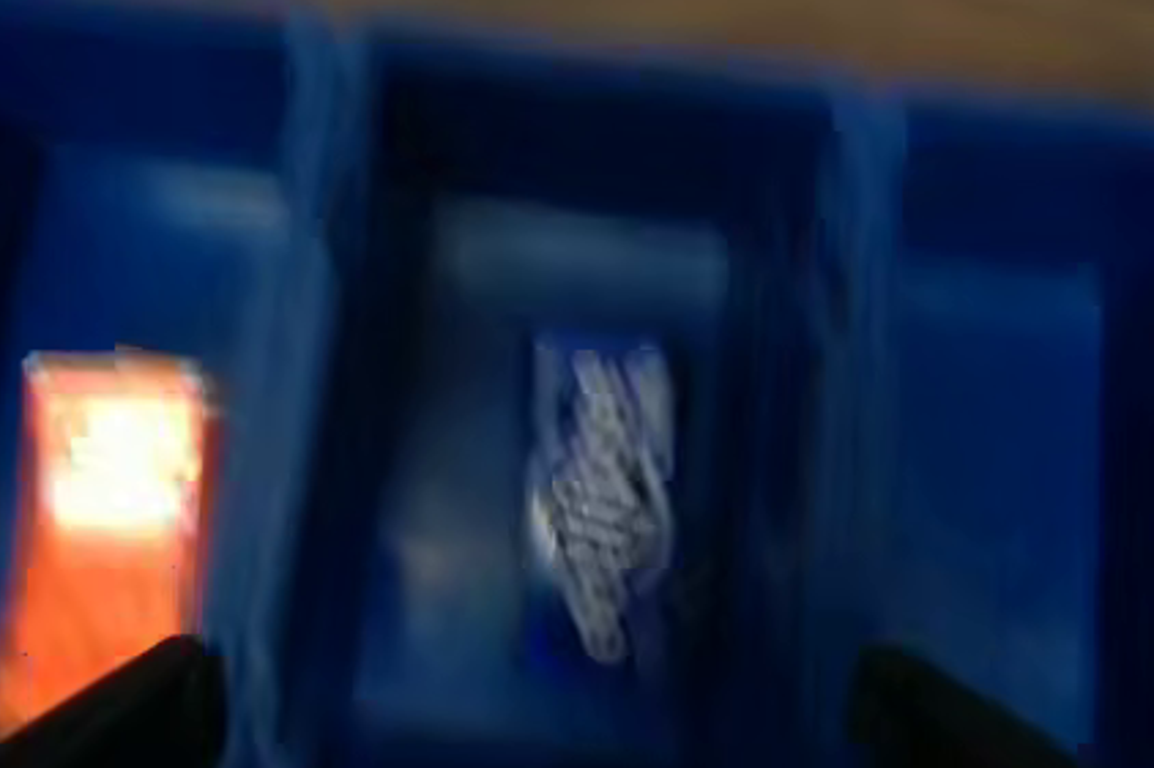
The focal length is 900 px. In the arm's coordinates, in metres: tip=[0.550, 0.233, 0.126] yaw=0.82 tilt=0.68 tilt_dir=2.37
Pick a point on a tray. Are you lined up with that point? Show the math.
Tray: at (857, 280)
Spot straight below the gripper: (545, 587)
Error right in the image ≈ 0.059 m
Error up in the image ≈ 0.062 m
Image right, in the arm's axes = (cos(yaw), sin(yaw)) = (cos(0.82), sin(0.82)) = (0.682, 0.731)
Image up, in the arm's axes = (-sin(yaw), cos(yaw)) = (-0.731, 0.682)
Move = error right × image right + error up × image up = 0.059 × (0.682, 0.731) + 0.062 × (-0.731, 0.682) = (-0.005, 0.085) m
Goal = tip + move = (0.550, 0.233) + (-0.005, 0.085) = (0.545, 0.318) m
Length of the move = √((-0.005)² + 0.085²) = 0.085 m
Lined up (within 0.02 m)? 0.085 ≥ 0.02, so no
